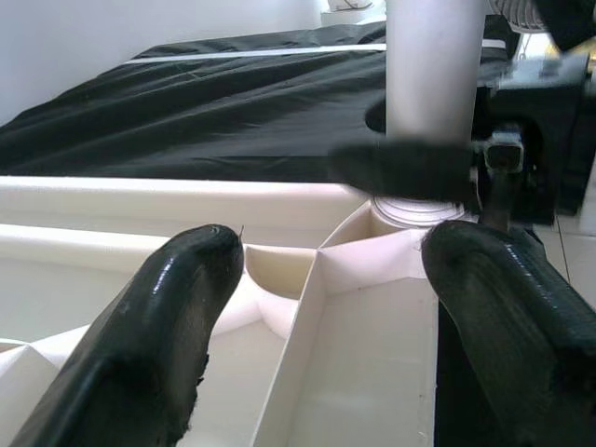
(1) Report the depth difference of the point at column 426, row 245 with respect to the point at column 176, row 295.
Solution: 3.6 cm
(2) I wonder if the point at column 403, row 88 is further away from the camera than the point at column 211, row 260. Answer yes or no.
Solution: yes
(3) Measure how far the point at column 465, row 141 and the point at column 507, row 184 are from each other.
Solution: 2.2 cm
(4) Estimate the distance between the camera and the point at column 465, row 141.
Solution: 13.7 cm
